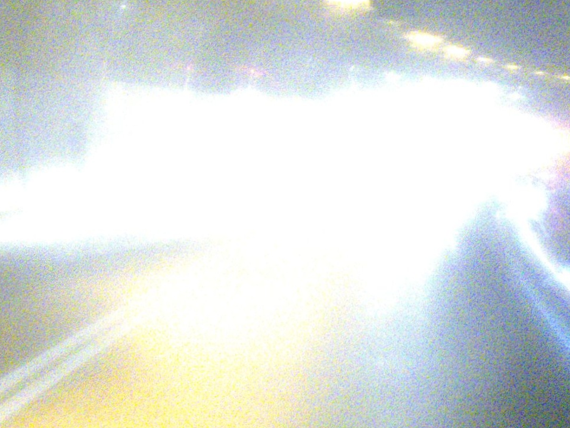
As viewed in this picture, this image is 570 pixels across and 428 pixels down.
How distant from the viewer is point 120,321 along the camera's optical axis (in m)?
16.5

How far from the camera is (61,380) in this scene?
12.5 metres

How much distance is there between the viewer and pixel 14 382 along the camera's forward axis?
12.1 meters

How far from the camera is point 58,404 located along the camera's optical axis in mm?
11546

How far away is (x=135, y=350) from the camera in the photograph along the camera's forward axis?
44.5ft

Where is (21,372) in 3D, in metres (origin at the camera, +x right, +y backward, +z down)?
(-1.62, -12.66, 0.97)

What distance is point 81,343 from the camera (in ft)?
47.5

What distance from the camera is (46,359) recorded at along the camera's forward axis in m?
13.4

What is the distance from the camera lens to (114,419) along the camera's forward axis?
10.5 meters

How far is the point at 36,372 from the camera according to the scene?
1268cm
